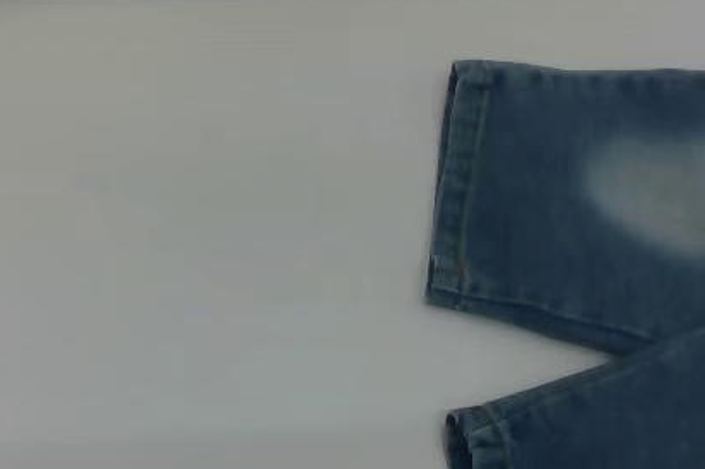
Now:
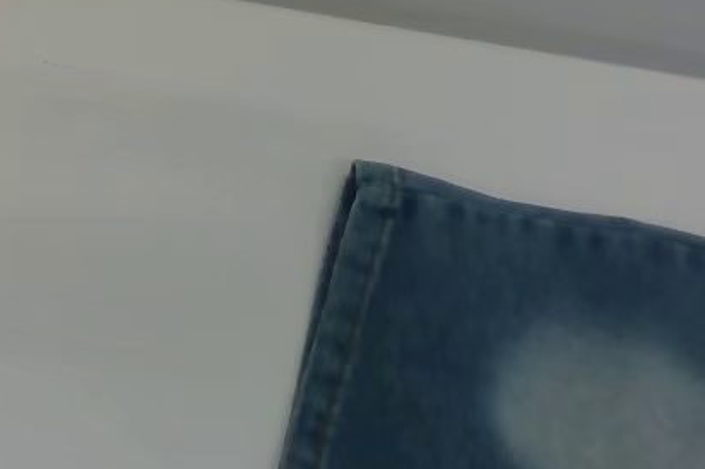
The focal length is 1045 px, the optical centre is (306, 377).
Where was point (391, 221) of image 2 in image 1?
[487, 92]
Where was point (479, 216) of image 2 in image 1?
[555, 81]
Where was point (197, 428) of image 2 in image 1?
[365, 230]
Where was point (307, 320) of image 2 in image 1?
[434, 160]
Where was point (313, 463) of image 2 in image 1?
[455, 243]
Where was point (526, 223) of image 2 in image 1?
[593, 78]
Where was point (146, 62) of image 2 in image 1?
[291, 31]
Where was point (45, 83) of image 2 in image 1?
[224, 52]
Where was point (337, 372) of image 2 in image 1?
[463, 189]
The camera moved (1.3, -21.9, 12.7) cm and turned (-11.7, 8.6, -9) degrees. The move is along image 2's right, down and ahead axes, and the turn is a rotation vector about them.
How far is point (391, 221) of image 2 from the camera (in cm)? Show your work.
In image 1: (487, 92)
Lens distortion: small
Without the rotation = (487, 92) rotated by (11.7, -8.6, 9) degrees = (398, -123)
Parallax in y = -123 - 221 = -344 px
Pixels from centre = -123 - 377 = -500 px
Depth = (focal length · move down - pixels from centre · move ahead) / parallax = (1045 · (-21.9) - (-500) · 12.7) / (-344) = (-22885.5 - (-6350)) / (-344) = -16535.5 / (-344) = 48.1 cm
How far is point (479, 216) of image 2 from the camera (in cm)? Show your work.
In image 1: (555, 81)
Lens distortion: small
Without the rotation = (555, 81) rotated by (11.7, -8.6, 9) degrees = (469, -120)
Parallax in y = -120 - 216 = -336 px
Pixels from centre = -120 - 377 = -497 px
Depth = (focal length · move down - pixels from centre · move ahead) / parallax = (1045 · (-21.9) - (-497) · 12.7) / (-336) = (-22885.5 - (-6311.9)) / (-336) = -16573.6 / (-336) = 49.3 cm
